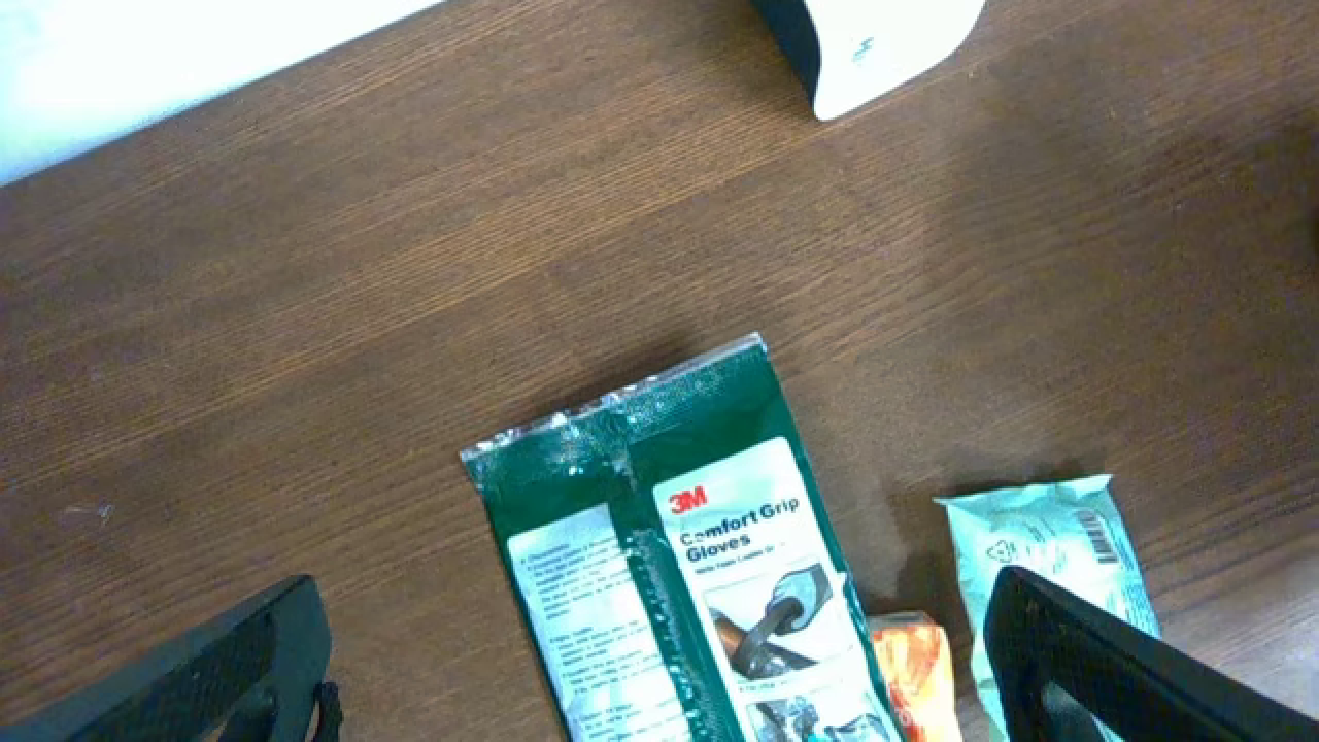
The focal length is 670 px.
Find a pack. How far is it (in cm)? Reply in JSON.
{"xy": [681, 557], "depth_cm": 27.3}
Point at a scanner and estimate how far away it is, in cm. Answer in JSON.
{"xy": [866, 42], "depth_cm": 28.1}
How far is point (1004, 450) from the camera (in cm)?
30.7
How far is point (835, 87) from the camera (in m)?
0.303
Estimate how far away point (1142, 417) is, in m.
0.309
